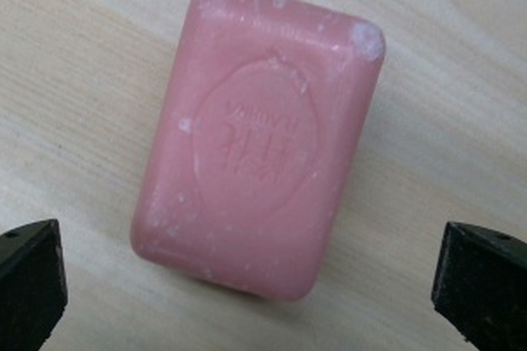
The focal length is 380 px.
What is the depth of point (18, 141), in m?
0.129
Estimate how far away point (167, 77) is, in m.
0.124
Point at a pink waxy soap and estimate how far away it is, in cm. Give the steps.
Position in the image: (279, 59)
Opposite edges: (162, 116), (348, 168)
Span in pixels = √((348 − 162)² + (168 − 116)²) = 193 px
True span ≈ 5.0 cm
Depth = focal length × true span ÷ span in pixels = 380 × 5.0 ÷ 193 = 9.8 cm
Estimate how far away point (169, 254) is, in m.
0.101
